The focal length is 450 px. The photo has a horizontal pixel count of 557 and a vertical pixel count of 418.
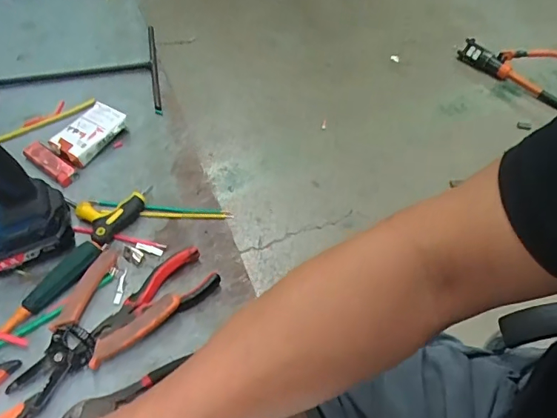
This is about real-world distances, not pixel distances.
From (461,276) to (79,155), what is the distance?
1.500ft

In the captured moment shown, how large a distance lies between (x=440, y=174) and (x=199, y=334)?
120.7 cm

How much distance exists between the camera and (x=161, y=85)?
645mm

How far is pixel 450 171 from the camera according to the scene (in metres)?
1.48

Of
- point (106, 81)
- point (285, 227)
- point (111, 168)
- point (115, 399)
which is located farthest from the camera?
point (285, 227)

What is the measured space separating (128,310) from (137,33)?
0.50 m

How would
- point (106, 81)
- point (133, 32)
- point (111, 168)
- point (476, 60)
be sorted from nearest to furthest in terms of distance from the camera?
point (111, 168) < point (106, 81) < point (133, 32) < point (476, 60)

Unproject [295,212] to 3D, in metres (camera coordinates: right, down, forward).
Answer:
(0.049, 0.009, 1.279)

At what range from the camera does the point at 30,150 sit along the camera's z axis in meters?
0.56

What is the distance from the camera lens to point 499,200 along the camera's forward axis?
263mm

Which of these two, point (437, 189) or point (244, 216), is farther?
point (437, 189)

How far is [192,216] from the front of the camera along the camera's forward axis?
0.52 m

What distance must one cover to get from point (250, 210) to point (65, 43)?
68.7 cm

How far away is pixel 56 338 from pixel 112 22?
0.56 metres

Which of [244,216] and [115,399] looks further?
[244,216]

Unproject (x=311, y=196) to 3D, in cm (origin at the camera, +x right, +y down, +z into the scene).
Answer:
(9.4, -3.5, 129.3)

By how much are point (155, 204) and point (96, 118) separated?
0.14 m

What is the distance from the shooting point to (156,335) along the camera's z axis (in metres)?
0.44

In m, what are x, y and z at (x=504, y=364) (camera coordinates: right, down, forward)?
(0.246, 0.169, 0.496)

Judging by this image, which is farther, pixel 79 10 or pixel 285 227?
pixel 285 227

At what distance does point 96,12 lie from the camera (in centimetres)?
77.3

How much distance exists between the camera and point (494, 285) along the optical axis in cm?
27.9

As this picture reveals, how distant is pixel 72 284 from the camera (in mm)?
453
